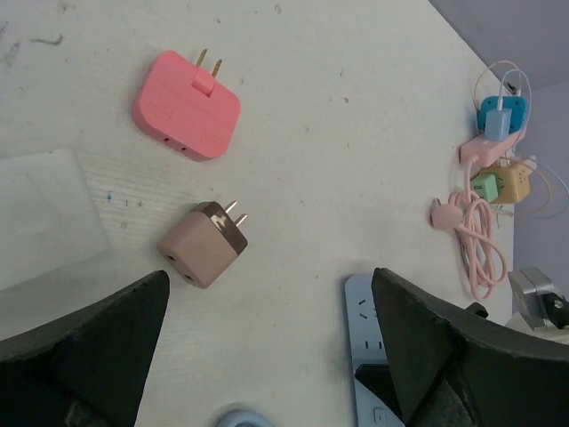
Turning the photo upside down by flipping it top to bottom, on which side would the pink plug near (x=188, y=105) appear, left or right?
A) left
B) right
=> A
In a Cartesian frame with y pointing up over the image, would subtracting the y of the pink plug near (x=188, y=105) from the y of the brown plug near (x=203, y=245) give a negative or positive number?
A) positive
B) negative
=> B
If the image is split into two equal columns numbered 0 and 1 from the right, which holds the pink plug near (x=188, y=105), column 1 or column 0?
A) column 0
B) column 1
=> B
